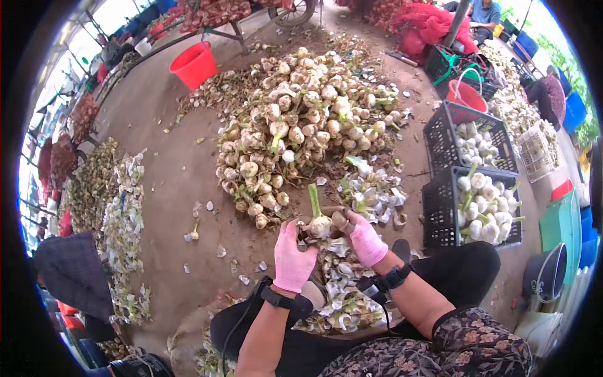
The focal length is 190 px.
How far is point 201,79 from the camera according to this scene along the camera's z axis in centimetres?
92.3

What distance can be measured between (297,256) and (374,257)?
13.5 cm

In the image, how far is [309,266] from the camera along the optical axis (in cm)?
31.6

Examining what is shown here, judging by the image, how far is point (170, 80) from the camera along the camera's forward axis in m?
1.150

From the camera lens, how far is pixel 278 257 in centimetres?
31.4

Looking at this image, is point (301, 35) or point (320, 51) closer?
point (320, 51)

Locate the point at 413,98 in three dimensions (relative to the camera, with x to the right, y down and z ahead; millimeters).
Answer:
(557, -480, 881)

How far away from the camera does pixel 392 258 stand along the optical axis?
1.013 ft

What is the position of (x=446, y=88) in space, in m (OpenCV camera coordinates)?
(0.767, -0.557, 0.804)

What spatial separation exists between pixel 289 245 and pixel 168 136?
1116mm

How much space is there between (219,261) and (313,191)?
58.9 cm

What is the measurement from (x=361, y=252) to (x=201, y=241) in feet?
2.327

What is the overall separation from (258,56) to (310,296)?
4.534 feet

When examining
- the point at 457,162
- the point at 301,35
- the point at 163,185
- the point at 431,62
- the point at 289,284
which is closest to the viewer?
the point at 289,284

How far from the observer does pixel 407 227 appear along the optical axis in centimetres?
69.7

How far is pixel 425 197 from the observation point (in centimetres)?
70.3

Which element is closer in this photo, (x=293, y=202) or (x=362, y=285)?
(x=362, y=285)

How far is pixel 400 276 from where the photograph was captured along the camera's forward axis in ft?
0.966

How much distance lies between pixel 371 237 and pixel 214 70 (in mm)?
1313

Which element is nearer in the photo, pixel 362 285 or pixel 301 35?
pixel 362 285

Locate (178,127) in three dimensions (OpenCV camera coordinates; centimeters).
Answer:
(-82.0, -35.3, 93.0)

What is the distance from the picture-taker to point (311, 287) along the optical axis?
0.575 m

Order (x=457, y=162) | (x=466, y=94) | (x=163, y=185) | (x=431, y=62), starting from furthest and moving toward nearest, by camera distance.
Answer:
1. (x=431, y=62)
2. (x=163, y=185)
3. (x=466, y=94)
4. (x=457, y=162)
